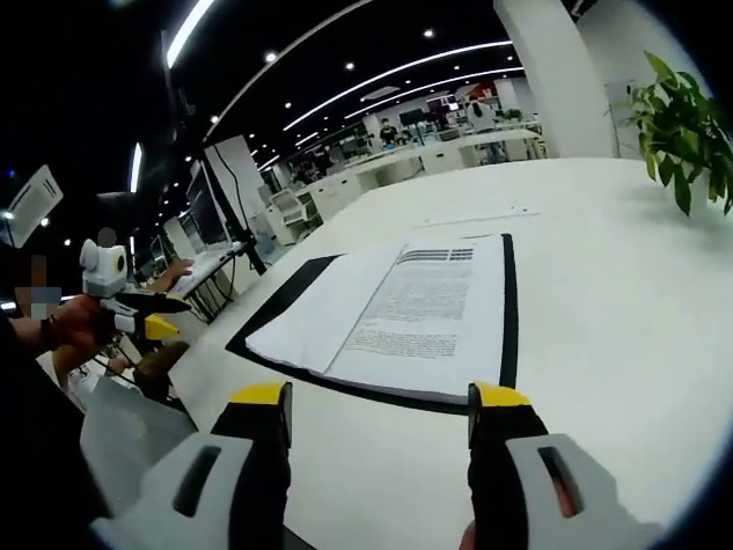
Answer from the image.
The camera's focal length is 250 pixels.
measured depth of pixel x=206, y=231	663 millimeters.
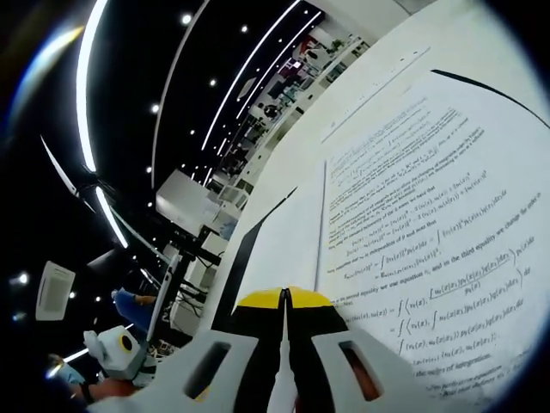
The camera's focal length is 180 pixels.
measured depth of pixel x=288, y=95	4826 millimeters.
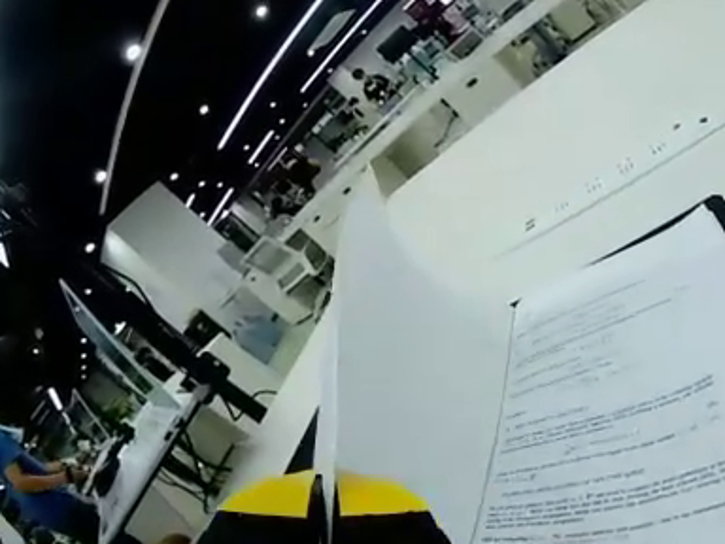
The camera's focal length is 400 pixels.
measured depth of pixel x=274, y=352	3834 millimeters.
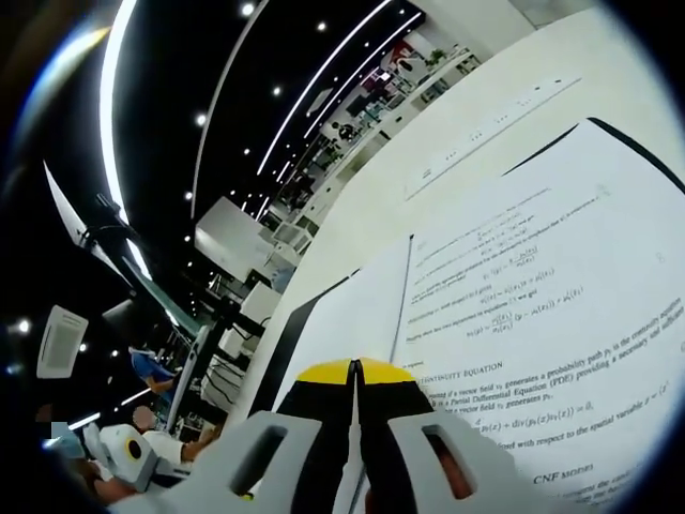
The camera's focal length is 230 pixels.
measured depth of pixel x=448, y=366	101 millimeters.
